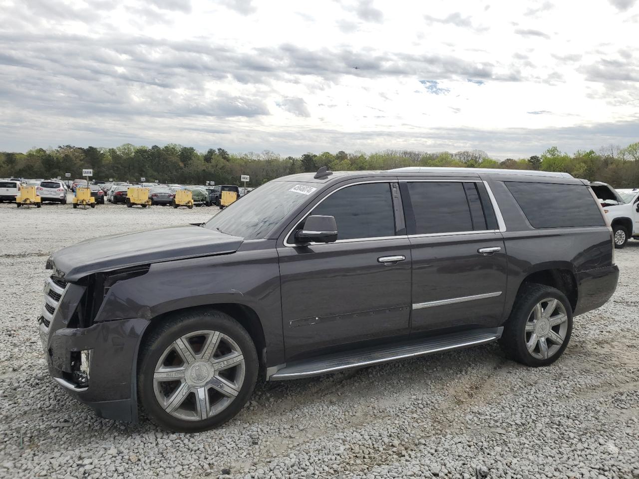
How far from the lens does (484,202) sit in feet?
15.3

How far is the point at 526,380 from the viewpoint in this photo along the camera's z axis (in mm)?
4473

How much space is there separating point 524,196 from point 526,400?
2009 mm

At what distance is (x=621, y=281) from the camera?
9258 mm

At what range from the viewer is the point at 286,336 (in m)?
3.62

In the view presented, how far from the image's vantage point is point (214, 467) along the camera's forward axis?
3.04m

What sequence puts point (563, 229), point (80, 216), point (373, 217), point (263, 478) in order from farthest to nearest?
1. point (80, 216)
2. point (563, 229)
3. point (373, 217)
4. point (263, 478)

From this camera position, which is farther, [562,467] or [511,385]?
[511,385]

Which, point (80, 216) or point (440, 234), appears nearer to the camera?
point (440, 234)

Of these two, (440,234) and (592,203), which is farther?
(592,203)

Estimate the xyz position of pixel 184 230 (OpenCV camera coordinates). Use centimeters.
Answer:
(-119, -8, 431)

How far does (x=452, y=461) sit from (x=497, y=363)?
198cm

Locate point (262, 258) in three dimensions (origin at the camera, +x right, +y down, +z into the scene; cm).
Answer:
(-42, 14, 354)

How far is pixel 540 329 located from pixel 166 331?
3.55 m

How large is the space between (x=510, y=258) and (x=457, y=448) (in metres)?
1.96

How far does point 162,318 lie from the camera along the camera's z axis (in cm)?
333

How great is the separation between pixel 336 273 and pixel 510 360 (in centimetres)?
237

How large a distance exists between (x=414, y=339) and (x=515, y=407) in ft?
3.14

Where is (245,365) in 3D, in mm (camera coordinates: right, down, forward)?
(-525, 902, 3467)

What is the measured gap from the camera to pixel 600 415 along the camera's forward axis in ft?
12.5

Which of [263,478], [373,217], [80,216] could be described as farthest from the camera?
[80,216]

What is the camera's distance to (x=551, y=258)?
15.8 feet

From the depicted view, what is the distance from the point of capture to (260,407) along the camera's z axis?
384cm
